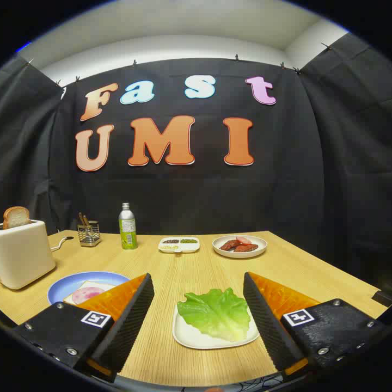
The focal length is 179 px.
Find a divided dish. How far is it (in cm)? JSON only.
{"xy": [179, 244], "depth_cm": 67.6}
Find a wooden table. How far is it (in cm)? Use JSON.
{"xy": [195, 267], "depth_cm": 50.5}
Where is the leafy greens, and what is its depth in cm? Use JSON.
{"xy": [218, 313], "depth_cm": 23.0}
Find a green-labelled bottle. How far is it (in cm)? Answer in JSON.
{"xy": [127, 227], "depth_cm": 63.0}
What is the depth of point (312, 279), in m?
0.350
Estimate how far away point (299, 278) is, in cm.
37.1
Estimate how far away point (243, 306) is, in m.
0.240
